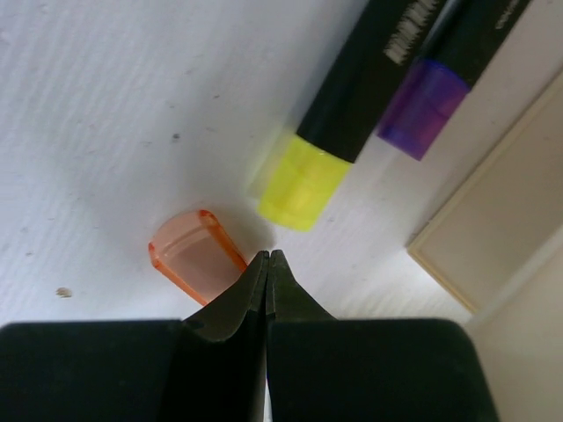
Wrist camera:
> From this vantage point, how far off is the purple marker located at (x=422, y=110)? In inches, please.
5.0 in
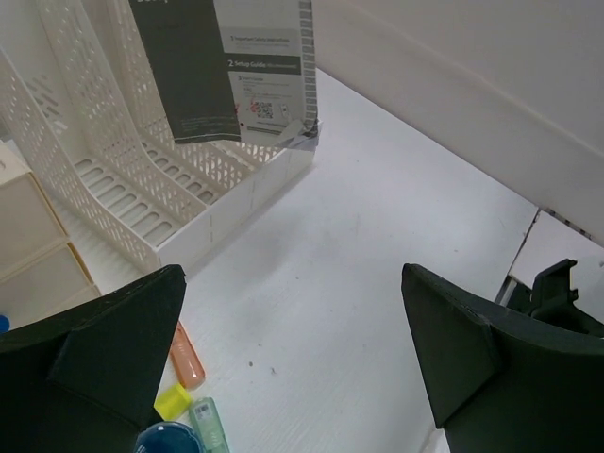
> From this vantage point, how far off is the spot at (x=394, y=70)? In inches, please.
28.2 in
